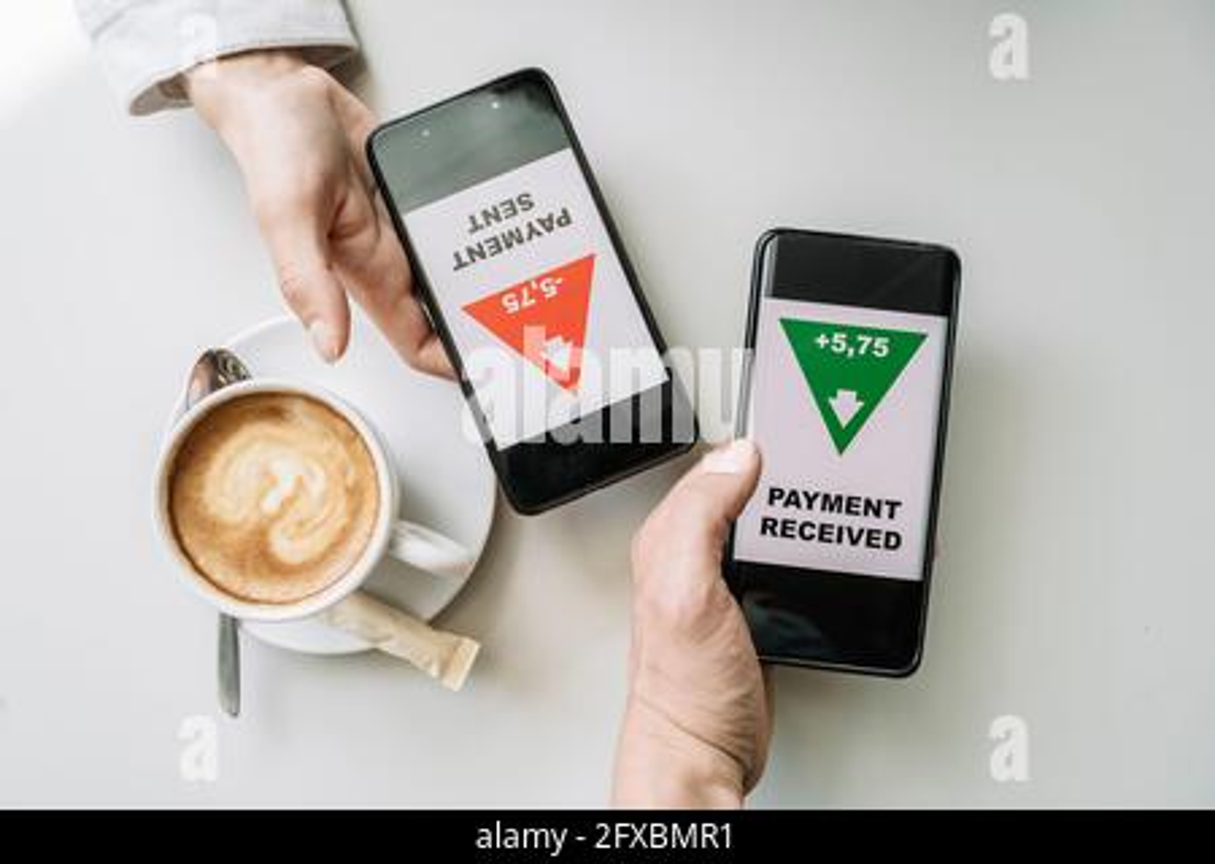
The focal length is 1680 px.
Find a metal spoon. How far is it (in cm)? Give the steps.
Position in the image: (228, 627)
Opposite edges: (211, 349), (233, 716)
Apparent size = sqrt((233 - 211)^2 + (716 - 349)^2) = 368 px
Physical size ≈ 13.1 cm
Depth = focal length * physical size / apparent size = 1680 * 13.1 / 368 = 59.8 cm
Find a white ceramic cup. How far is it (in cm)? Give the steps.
Position in the image: (379, 541)
Opposite edges: (160, 460), (465, 573)
Apparent size = sqrt((465 - 160)^2 + (573 - 460)^2) = 325 px
Physical size ≈ 10.9 cm
Depth = focal length * physical size / apparent size = 1680 * 10.9 / 325 = 56.3 cm
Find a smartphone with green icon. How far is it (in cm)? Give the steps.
Position in the image: (846, 446)
Opposite edges: (830, 668), (851, 236)
Apparent size = sqrt((851 - 830)^2 + (668 - 236)^2) = 433 px
Physical size ≈ 15.1 cm
Depth = focal length * physical size / apparent size = 1680 * 15.1 / 433 = 58.6 cm
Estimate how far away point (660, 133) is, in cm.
61.9
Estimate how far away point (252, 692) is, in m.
0.62
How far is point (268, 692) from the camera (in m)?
0.62
